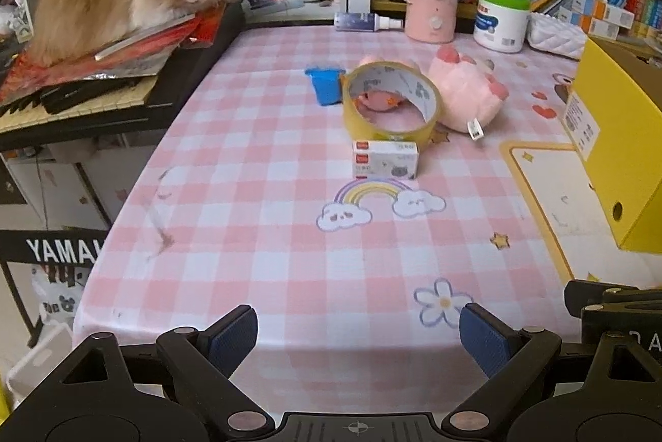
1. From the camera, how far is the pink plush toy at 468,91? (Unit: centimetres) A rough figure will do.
It's roughly 34 cm from the lens.
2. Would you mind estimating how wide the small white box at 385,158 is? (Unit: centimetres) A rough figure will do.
Roughly 3 cm.
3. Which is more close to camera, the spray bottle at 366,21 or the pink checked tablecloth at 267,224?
Closer: the pink checked tablecloth
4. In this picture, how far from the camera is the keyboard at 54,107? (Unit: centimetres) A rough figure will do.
40 cm, roughly.
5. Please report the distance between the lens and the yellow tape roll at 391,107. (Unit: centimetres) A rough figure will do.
Roughly 40 cm from the viewpoint.
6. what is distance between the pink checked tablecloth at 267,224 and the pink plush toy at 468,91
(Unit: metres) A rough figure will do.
0.22 m or so.
